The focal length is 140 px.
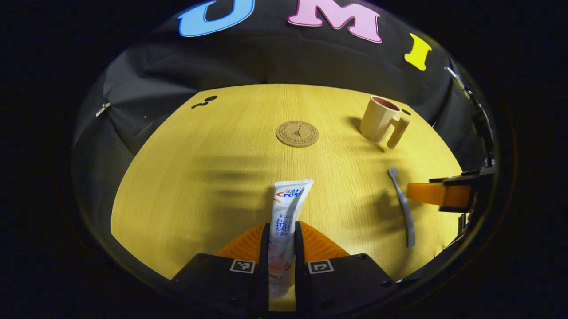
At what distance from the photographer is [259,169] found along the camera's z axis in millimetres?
230

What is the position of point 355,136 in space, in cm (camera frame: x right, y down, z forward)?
(16.3, -7.1, 29.5)

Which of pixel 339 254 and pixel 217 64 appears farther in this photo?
pixel 217 64

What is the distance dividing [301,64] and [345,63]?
17.2cm

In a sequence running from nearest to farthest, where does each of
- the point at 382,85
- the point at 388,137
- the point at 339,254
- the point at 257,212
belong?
the point at 339,254
the point at 257,212
the point at 388,137
the point at 382,85

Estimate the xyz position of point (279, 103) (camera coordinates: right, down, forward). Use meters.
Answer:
(-0.014, -0.202, 0.385)

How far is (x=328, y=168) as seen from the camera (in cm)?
23.4

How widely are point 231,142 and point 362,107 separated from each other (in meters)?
0.43

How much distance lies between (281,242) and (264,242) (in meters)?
0.02

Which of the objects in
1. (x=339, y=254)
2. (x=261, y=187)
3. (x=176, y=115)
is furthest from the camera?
(x=176, y=115)

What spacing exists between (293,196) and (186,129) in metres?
0.35

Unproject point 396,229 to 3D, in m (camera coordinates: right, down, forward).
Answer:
(0.183, 0.123, 0.154)

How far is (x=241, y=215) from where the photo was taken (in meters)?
0.18

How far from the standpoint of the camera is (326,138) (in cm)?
28.3

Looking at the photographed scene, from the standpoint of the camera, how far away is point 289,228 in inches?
4.85

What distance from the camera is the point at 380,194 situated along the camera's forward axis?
199 millimetres

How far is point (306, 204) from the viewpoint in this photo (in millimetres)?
191

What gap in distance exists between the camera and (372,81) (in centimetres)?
41.6

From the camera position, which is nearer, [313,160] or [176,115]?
[313,160]

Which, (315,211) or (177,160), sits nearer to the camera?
(315,211)

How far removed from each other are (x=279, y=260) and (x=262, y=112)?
14.02 inches

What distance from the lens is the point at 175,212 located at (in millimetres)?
166

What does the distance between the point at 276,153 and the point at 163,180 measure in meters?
0.24
